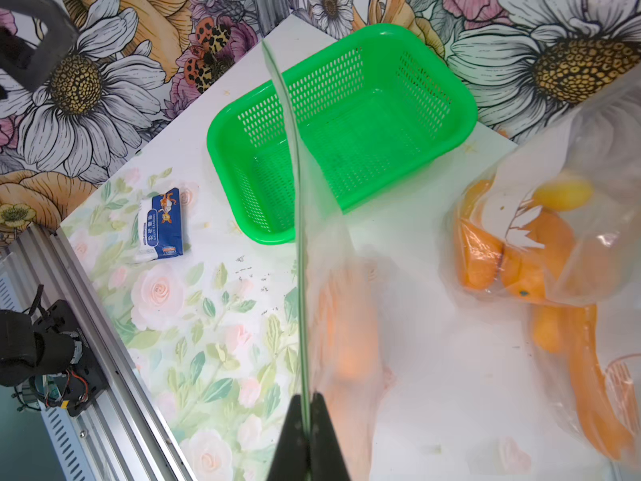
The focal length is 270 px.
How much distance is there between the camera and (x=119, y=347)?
1.431ft

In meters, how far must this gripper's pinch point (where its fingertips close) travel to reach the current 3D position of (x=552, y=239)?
0.25

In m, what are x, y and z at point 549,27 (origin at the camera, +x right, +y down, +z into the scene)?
(0.278, -0.241, 0.355)

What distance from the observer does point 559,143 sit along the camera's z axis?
9.99 inches

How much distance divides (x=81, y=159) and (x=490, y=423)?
2.750 feet

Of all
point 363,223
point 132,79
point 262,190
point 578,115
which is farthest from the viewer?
point 132,79

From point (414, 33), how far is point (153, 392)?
68.9cm

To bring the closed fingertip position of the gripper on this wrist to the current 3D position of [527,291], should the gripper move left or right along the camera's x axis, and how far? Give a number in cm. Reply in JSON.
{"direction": "right", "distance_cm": 23.5}

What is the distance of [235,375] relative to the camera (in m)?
0.40

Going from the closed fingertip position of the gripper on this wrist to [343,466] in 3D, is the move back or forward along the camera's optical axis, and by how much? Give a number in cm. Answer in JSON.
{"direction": "back", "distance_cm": 3.1}

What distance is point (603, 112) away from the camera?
0.23 meters

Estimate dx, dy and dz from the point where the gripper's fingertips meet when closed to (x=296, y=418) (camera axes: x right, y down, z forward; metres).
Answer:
(-0.003, -0.005, -0.015)

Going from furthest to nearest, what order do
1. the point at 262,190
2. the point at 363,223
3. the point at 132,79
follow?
1. the point at 132,79
2. the point at 262,190
3. the point at 363,223

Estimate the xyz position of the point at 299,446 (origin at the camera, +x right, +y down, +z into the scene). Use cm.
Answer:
(-0.6, 5.0, 6.8)

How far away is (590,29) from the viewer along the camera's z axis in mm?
332

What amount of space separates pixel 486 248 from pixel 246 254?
1.152 feet

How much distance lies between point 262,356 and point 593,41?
0.56m

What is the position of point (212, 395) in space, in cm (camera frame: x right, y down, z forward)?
(-16.4, 22.0, 39.2)

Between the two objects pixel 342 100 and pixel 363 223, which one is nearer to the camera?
pixel 363 223

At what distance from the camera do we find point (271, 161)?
51.2 centimetres

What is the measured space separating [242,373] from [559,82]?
580 millimetres

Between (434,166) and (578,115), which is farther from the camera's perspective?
(434,166)

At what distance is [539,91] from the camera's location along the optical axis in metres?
0.41

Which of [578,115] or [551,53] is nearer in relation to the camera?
[578,115]

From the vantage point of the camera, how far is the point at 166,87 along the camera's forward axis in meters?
0.59

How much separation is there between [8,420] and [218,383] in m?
0.39

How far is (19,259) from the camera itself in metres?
0.52
